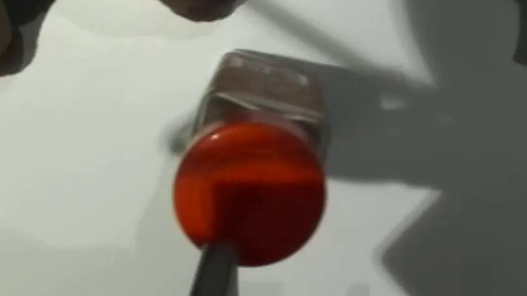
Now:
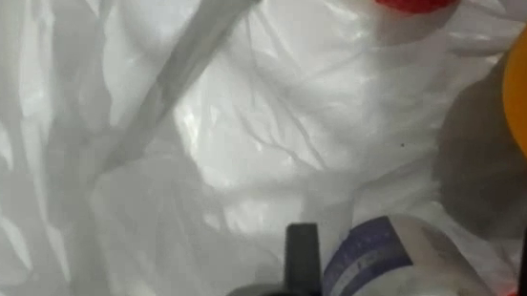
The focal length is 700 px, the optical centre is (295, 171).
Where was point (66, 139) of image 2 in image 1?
out of view
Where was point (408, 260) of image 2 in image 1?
out of view
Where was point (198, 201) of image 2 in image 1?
out of view
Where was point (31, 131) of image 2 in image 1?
out of view
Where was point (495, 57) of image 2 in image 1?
out of view
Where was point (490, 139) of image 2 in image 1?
out of view
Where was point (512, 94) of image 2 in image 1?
out of view
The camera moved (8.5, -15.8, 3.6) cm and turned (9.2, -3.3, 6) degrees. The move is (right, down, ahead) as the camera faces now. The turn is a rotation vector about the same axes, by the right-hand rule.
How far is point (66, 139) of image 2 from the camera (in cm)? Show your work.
Same point in image 1: out of view, so can't triangulate
Depth ~ 17.0 cm
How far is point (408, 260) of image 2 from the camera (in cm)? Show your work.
Same point in image 1: out of view, so can't triangulate
Depth ~ 17.9 cm
